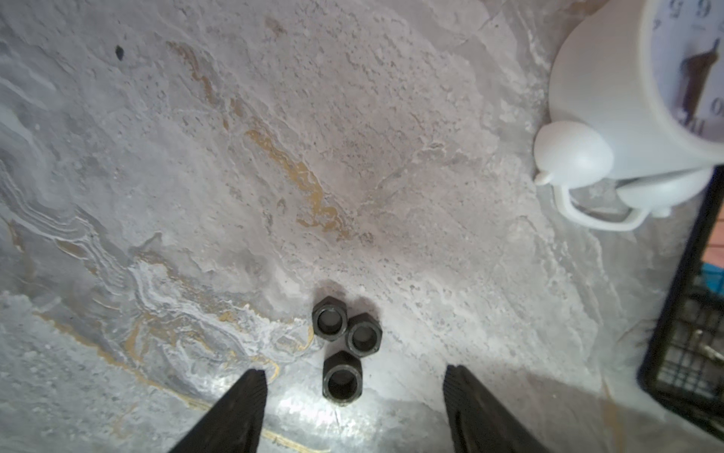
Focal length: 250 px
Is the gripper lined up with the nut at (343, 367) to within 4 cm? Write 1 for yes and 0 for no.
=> 1
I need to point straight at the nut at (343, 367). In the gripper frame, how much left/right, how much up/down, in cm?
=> left: 0.6 cm / down: 2.8 cm
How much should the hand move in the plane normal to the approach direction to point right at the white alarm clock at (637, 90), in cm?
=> right: 11.3 cm / up: 8.9 cm
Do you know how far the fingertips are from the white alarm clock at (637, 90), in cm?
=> 15.3 cm
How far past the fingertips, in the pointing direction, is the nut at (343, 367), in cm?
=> 2.4 cm
